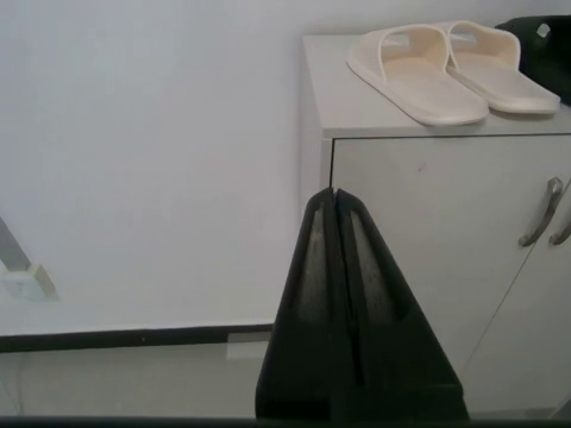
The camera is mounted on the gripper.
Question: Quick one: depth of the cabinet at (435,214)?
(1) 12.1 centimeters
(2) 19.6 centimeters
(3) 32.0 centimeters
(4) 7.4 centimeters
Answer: 3

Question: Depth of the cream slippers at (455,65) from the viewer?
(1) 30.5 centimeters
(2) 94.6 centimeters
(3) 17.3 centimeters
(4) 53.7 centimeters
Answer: 1

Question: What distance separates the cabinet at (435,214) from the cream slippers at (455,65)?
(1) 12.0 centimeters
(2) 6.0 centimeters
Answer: 1

